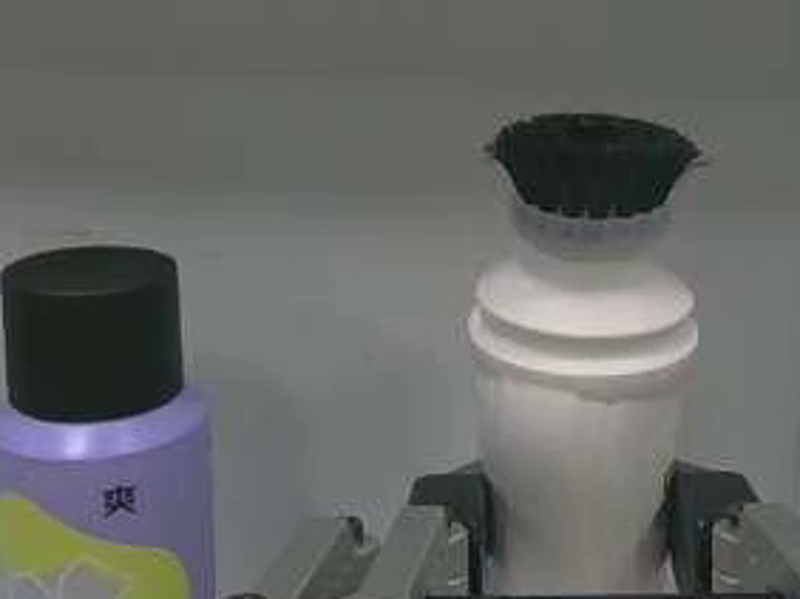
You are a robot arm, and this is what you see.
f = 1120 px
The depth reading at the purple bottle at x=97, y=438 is 0.217m.
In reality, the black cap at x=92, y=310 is 0.032m wide.
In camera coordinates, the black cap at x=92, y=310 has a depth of 0.214m.
